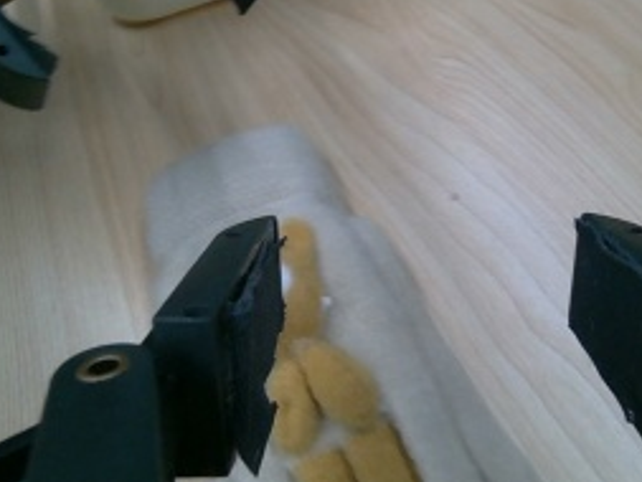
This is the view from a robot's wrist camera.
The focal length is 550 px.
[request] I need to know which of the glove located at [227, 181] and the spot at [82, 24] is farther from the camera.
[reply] spot at [82, 24]
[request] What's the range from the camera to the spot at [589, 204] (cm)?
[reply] 23.6
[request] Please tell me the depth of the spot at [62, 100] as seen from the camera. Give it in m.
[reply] 0.327
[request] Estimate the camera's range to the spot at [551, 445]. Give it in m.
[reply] 0.190
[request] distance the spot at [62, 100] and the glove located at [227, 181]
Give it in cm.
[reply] 15.4
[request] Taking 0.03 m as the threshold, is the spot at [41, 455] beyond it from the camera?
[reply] yep
